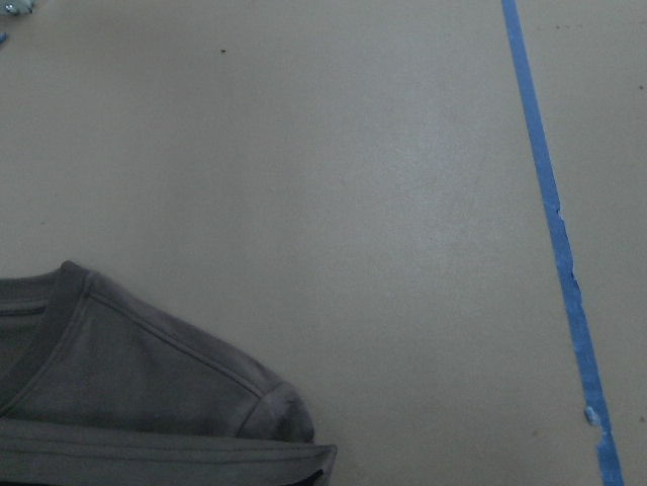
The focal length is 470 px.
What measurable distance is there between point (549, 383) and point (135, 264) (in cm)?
25.4

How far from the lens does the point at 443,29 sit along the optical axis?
352 millimetres

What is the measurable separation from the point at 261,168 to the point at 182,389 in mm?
148

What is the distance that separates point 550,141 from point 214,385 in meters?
0.262

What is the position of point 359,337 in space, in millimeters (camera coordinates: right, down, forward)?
(21, 56, 270)

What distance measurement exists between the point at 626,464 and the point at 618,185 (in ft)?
0.534

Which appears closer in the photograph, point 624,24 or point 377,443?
point 377,443

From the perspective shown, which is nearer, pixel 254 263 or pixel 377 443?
pixel 377 443

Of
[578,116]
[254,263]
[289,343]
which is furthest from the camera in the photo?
[578,116]

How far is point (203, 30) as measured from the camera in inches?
14.50

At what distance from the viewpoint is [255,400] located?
0.848ft

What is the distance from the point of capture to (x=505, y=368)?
0.257 meters

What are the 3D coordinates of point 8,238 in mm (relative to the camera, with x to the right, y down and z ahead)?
(-211, -2, 311)

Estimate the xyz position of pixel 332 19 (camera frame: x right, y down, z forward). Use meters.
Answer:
(0.007, -0.173, 0.363)

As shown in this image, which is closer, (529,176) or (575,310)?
(575,310)

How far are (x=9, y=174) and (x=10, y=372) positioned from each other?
141 millimetres

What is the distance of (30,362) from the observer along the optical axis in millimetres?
276

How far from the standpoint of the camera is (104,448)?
25.4 cm

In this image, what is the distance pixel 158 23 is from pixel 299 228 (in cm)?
21.8

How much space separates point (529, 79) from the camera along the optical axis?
1.080 ft

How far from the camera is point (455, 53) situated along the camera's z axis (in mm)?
343

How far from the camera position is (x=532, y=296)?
271 mm

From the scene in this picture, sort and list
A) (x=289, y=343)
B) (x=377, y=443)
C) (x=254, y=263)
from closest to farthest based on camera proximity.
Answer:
(x=377, y=443), (x=289, y=343), (x=254, y=263)
